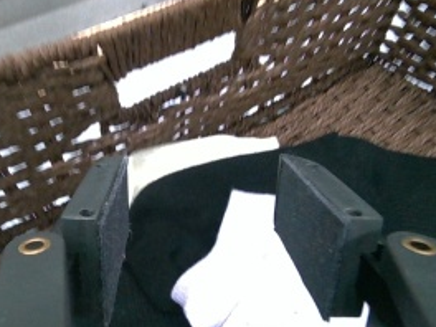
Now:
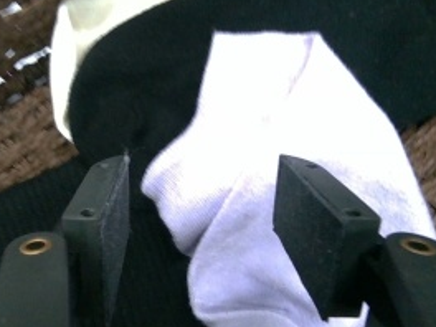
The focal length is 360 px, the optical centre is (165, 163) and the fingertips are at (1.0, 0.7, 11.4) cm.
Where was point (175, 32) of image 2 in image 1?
[205, 185]
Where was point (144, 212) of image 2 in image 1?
[170, 313]
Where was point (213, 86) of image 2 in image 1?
[229, 226]
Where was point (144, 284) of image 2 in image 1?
out of view
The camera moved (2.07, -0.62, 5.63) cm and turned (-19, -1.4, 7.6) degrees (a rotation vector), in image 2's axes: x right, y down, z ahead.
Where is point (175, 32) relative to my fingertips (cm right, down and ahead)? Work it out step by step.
In image 1: (205, 185)
Lens distortion: small
Without the rotation = (205, 185) rotated by (19, 1.4, -7.6) degrees = (210, 57)
Shift in x = 210 - 175 = 35 px
Pixels from centre = 210 - 165 = 45 px
Depth = (focal length * move right - pixels from centre * move ahead) / shift = (360 * 2.07 - 45 * 5.63) / 35 = (745.2 - 253.35) / 35 = 491.85 / 35 = 14.1 cm
Right of the camera = (x - centre x) * depth / focal length = (175 - 165) * 14.1 / 360 = 0.4 cm
Down from the camera = (y - centre y) * depth / focal length = (32 - 163) * 14.1 / 360 = -5.1 cm
Offset = (right, down, depth) - fingertips = (0.4, -5.1, 14.1) - (1.0, 0.7, 11.4) = (-0.6, -5.8, 2.7) cm
Between the fingers? no
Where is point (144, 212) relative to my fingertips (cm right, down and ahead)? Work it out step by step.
In image 1: (170, 313)
Lens distortion: small
Without the rotation = (170, 313) rotated by (19, 1.4, -7.6) degrees = (189, 184)
Shift in x = 189 - 144 = 45 px
Pixels from centre = 189 - 165 = 24 px
Depth = (focal length * move right - pixels from centre * move ahead) / shift = (360 * 2.07 - 24 * 5.63) / 45 = (745.2 - 135.12) / 45 = 610.08 / 45 = 13.6 cm
Right of the camera = (x - centre x) * depth / focal length = (144 - 165) * 13.6 / 360 = -0.8 cm
Down from the camera = (y - centre y) * depth / focal length = (212 - 163) * 13.6 / 360 = 1.9 cm
Offset = (right, down, depth) - fingertips = (-0.8, 1.9, 13.6) - (1.0, 0.7, 11.4) = (-1.8, 1.2, 2.2) cm
Between the fingers? no
